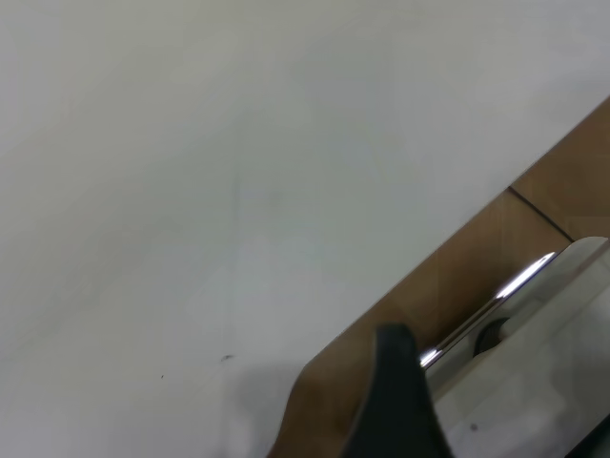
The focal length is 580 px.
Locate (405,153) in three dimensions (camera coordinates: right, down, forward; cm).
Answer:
(6.3, -5.6, 39.2)

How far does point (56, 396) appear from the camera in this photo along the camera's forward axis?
1.148 feet

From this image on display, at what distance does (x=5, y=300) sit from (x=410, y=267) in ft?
0.82

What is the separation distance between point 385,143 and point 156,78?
0.16m

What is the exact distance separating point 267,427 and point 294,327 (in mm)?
62

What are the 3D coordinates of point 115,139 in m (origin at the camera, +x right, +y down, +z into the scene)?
(-0.127, -0.063, 0.381)

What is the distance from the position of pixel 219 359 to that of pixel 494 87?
259 mm

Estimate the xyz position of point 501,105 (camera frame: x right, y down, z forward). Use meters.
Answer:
(0.130, -0.090, 0.403)

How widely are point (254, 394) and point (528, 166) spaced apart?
9.20 inches

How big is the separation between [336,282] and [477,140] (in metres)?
0.14

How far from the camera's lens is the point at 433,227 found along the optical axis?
0.38 meters

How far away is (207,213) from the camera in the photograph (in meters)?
0.38

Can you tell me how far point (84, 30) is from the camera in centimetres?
39.3

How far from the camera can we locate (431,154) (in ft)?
1.29

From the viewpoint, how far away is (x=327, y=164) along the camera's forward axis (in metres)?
0.39

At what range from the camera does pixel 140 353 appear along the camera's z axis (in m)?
0.36

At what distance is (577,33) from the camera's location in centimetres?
41.7

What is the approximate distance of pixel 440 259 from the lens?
379 mm
